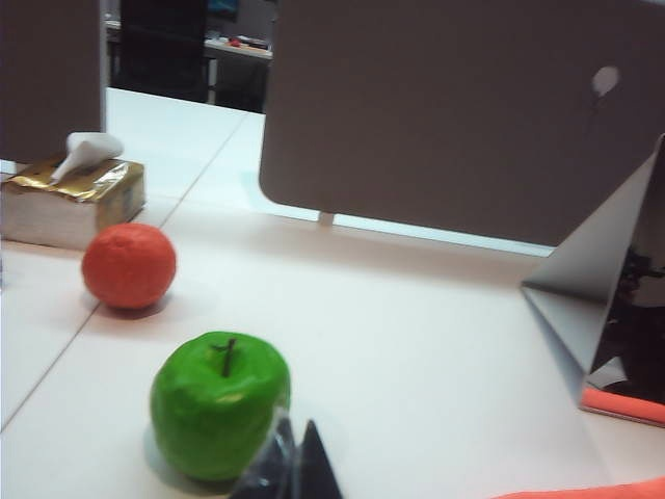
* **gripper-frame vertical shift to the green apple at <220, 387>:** 106 mm down
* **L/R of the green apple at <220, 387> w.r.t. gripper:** left
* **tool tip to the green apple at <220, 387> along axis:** 120 mm
